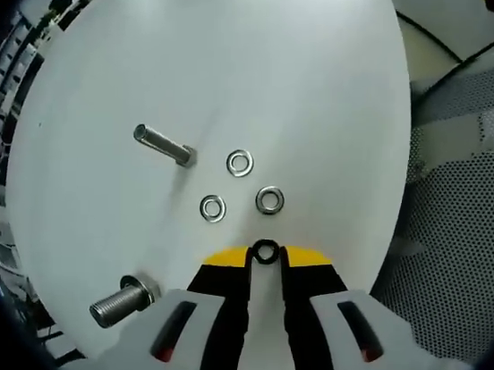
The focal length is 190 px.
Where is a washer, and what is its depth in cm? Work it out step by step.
Location: (268, 190)
Endpoints: (255, 200), (284, 200)
Size in pixels = 284 - 255 = 29 px
Actual size: about 2.0 cm
Depth = focal length * actual size / size in pixels = 190 * 2.0 / 29 = 13.1 cm
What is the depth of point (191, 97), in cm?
15.0
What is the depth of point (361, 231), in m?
0.124
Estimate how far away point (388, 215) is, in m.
0.124
